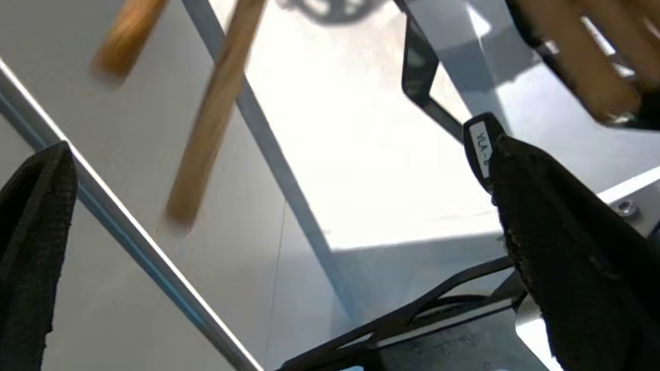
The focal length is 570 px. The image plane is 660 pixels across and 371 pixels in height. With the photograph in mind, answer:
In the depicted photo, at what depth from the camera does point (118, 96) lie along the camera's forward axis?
0.56m

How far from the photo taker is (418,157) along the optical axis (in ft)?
3.50

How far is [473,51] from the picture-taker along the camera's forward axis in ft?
1.94

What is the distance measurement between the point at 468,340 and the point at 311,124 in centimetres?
70.9

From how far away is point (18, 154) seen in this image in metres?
0.41

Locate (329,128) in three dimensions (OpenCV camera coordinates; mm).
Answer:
(-5, -101, 1027)

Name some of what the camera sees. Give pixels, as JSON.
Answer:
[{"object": "thin wooden chopsticks", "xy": [233, 65]}]

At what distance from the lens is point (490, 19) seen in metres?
0.56

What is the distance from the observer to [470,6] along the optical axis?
21.78 inches

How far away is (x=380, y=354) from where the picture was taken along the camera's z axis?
384 mm

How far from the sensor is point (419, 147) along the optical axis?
1.05 meters

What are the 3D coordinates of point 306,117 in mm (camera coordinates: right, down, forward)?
(-45, -120, 1008)

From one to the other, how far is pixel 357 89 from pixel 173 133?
0.38 meters

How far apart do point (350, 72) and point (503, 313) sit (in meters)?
0.66
